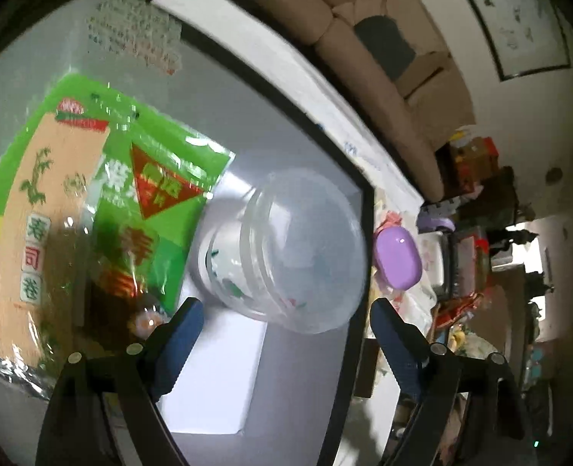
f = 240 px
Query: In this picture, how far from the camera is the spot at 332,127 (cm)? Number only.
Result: 39.6
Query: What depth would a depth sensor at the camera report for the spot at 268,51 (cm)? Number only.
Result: 32.0
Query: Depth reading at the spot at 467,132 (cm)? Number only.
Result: 149.4
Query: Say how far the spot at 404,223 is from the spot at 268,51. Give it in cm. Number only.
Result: 52.4
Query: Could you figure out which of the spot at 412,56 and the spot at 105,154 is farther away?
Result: spot at 412,56
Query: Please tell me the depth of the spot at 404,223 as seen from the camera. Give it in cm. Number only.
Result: 58.0
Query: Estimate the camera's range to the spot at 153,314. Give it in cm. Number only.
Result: 15.6
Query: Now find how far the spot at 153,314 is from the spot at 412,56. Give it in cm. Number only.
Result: 154.2
